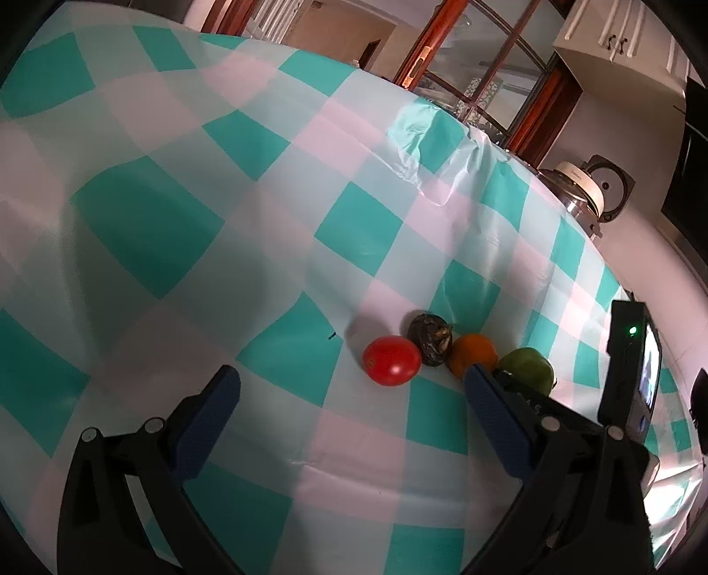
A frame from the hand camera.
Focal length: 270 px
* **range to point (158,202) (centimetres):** 9
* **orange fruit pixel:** (471,352)
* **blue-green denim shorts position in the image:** not in this picture
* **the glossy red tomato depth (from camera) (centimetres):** 16
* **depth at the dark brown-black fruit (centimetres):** 20
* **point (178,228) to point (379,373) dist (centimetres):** 14
